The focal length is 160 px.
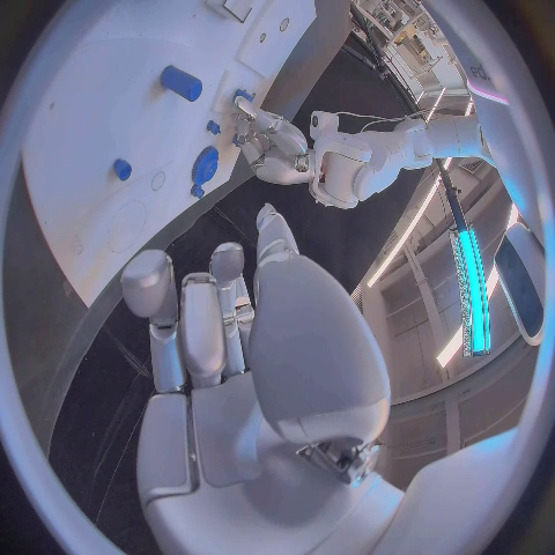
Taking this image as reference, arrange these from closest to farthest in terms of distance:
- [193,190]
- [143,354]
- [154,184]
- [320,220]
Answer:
1. [154,184]
2. [193,190]
3. [143,354]
4. [320,220]

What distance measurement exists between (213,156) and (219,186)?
148mm

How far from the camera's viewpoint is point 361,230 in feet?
3.56

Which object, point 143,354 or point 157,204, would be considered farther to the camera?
point 143,354

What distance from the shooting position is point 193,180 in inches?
9.00

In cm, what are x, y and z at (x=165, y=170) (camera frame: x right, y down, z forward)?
(-14.1, -11.3, 15.9)

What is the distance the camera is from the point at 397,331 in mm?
2078

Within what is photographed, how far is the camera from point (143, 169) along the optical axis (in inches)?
4.59

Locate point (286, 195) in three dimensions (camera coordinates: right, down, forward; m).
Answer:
(0.091, -0.442, 1.004)

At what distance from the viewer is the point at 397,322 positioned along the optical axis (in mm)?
2106

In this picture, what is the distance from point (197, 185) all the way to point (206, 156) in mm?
51

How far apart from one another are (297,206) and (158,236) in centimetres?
94.6

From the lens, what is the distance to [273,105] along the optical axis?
1.027 ft

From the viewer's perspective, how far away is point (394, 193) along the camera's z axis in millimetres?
952

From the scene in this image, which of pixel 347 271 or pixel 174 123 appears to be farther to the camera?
pixel 347 271

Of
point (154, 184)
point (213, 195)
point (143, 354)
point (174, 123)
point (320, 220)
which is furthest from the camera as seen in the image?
point (320, 220)

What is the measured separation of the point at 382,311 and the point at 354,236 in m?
1.66

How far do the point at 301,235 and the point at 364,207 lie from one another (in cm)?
52.7

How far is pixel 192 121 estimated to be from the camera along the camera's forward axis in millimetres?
146

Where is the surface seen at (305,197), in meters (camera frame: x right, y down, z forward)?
(0.227, -0.440, 1.004)

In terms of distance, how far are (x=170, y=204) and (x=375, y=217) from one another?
1307 mm

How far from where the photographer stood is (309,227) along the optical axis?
1.09 meters

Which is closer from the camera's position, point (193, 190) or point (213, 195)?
point (193, 190)
